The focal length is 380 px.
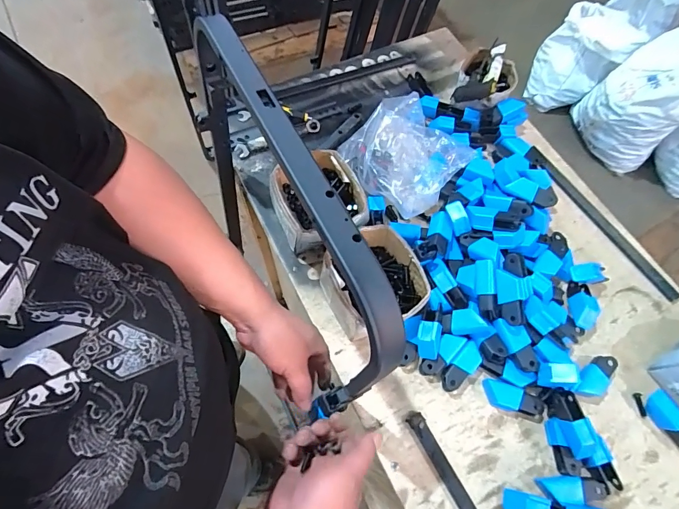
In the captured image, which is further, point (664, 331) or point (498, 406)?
point (664, 331)

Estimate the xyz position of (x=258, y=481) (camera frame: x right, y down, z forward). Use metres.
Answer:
(-0.237, 0.666, 1.119)

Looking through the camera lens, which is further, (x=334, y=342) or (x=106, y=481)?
(x=334, y=342)

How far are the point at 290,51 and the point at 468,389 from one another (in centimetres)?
187.2

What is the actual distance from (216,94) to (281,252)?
0.883ft

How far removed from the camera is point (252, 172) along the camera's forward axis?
2.431 feet

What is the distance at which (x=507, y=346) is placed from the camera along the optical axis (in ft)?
1.915

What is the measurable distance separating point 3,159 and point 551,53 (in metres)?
2.195

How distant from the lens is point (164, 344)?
0.284m

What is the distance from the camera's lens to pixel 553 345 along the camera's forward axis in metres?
0.584

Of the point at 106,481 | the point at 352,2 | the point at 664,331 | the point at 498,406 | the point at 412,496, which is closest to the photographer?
the point at 106,481

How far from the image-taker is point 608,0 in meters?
1.915

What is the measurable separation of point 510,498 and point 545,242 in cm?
41.5

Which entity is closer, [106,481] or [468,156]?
[106,481]

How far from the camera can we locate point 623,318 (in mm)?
670

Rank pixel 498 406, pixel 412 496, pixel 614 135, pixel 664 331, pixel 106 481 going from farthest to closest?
pixel 614 135
pixel 664 331
pixel 498 406
pixel 412 496
pixel 106 481

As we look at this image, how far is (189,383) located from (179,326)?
0.046m

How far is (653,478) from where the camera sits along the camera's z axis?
0.571m

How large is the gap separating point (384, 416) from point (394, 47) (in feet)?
2.618

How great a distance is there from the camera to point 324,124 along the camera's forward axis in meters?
0.809

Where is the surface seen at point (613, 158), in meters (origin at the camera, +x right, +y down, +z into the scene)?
(1.294, -0.453, 1.823)

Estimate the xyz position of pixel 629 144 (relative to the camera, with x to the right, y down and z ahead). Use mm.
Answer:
(1284, -491, 1715)

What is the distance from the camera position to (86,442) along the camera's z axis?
21.6cm
